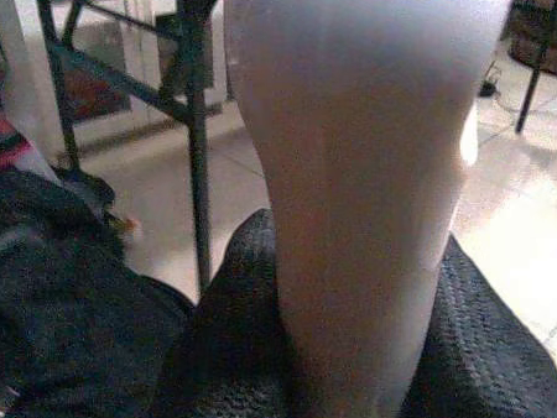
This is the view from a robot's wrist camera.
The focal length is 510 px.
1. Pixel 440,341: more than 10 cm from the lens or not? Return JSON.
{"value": false}
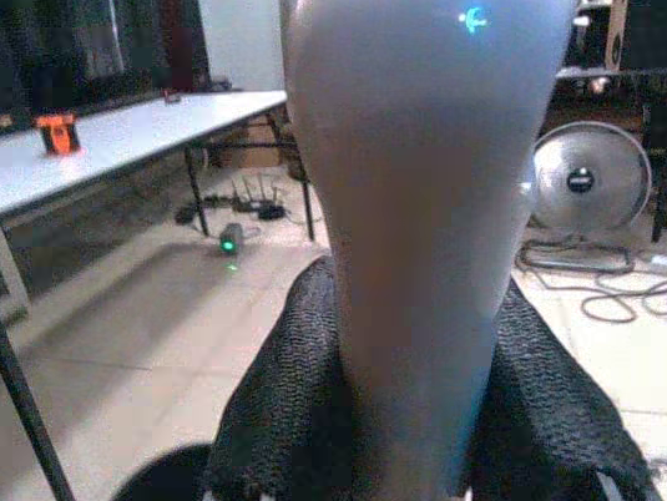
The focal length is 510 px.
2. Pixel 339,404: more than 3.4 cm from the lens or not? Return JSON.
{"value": true}
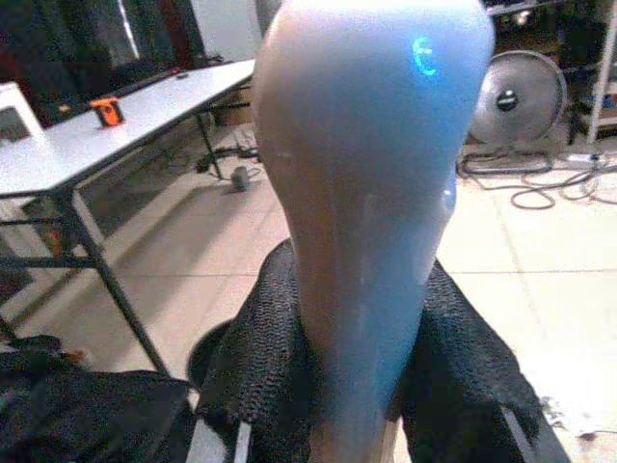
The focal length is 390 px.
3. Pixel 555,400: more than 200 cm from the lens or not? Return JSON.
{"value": false}
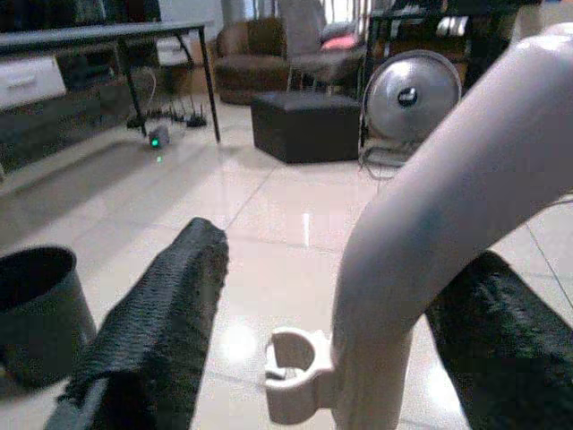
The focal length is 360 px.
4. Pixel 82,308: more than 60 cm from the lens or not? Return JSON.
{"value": true}
